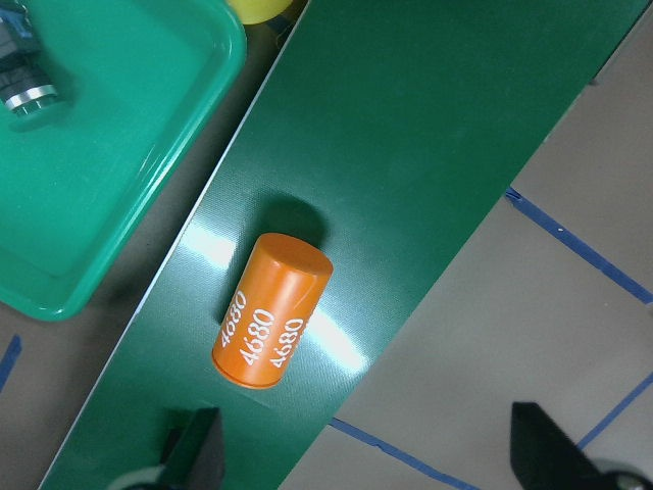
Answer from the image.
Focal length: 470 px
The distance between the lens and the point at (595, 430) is 0.454m.
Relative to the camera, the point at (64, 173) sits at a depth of 0.319m.
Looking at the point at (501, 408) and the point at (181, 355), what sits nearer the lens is the point at (181, 355).
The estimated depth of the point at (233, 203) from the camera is 0.270m.
